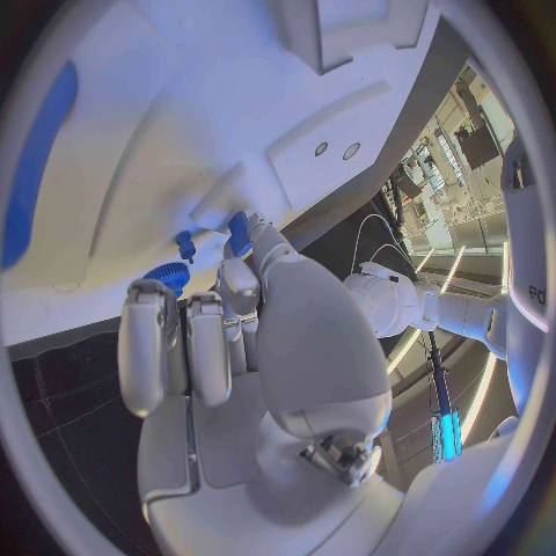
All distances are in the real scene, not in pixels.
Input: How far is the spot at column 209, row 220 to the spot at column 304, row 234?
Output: 12.1 inches
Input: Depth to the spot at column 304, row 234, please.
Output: 15.2 inches
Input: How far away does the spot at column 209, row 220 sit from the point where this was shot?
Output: 4.4 inches
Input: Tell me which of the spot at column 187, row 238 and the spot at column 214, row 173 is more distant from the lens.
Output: the spot at column 187, row 238
